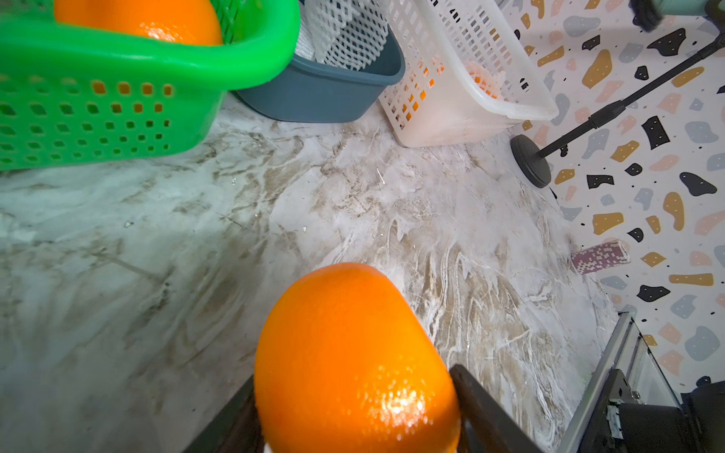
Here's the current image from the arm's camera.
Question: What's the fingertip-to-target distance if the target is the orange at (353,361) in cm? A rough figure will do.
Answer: 3 cm

